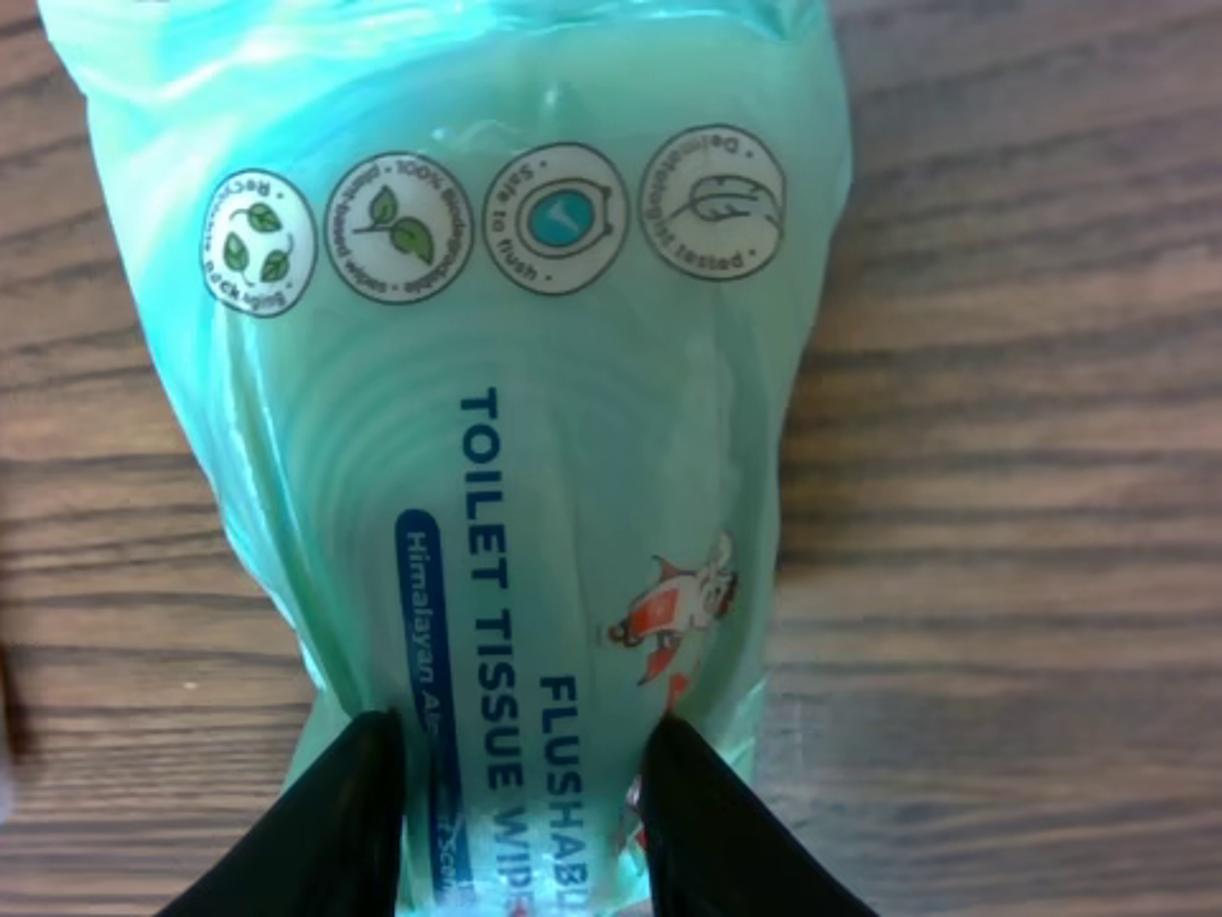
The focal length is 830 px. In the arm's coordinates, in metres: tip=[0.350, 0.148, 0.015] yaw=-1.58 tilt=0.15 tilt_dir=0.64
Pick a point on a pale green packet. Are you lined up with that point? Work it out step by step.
Pale green packet: pixel (477, 205)
Where the gripper would land: (528, 758)
Gap right in the image ≈ -0.006 m
Gap up in the image ≈ 0.060 m
Image right, in the arm's axes = (cos(yaw), sin(yaw)) = (cos(-1.58), sin(-1.58)) = (-0.009, -1.000)
Image up, in the arm's axes = (-sin(yaw), cos(yaw)) = (1.000, -0.009)
Move = gap right × image right + gap up × image up = -0.006 × (-0.009, -1.000) + 0.060 × (1.000, -0.009) = (0.060, 0.005) m
New position = tip + move = (0.350, 0.148) + (0.060, 0.005) = (0.410, 0.153) m
Length of the move = √(0.060² + 0.005²) = 0.060 m
Lined up (within 0.02 m)? 0.060 ≥ 0.02, so no
